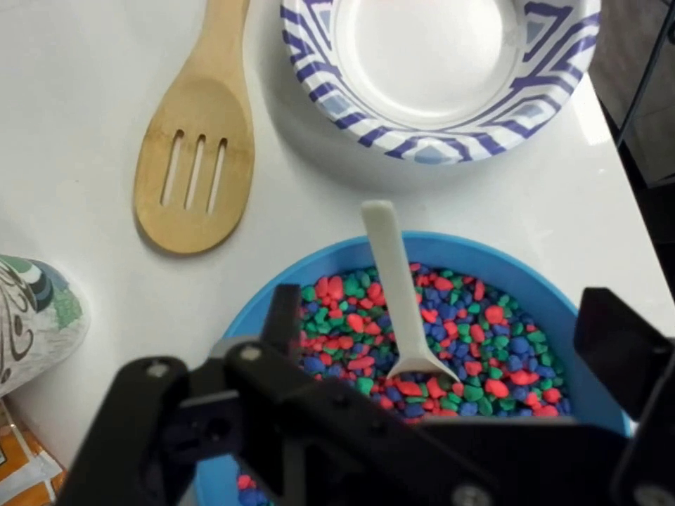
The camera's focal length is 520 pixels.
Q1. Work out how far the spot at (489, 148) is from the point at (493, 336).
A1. Just about 8.7 cm.

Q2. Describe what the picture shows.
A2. A black gripper is over a white table that holds a blue container of red, green and blue pebble-like pieces with a pale spoon in it, alongside a slotted wooden utensil, a patterned paper bowl and a patterned cup-like object.

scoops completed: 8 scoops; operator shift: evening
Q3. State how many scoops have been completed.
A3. 8 scoops

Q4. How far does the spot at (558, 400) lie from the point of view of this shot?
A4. Depth: 22.8 cm.

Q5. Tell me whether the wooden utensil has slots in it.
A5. Yes, the wooden utensil has slots in it.

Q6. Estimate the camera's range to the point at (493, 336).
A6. It's about 22.8 cm away.

